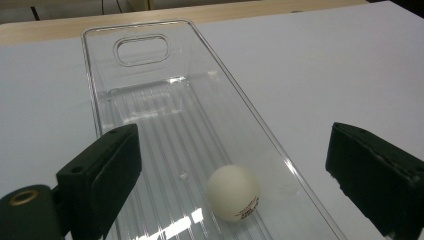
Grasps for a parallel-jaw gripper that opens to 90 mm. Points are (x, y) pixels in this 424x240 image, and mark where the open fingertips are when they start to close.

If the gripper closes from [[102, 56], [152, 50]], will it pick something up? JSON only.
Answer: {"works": false, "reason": "too_narrow"}

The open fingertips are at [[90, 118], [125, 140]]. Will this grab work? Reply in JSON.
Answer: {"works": false, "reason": "off_balance"}

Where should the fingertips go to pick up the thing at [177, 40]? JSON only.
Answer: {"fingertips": [[65, 119], [134, 91]]}

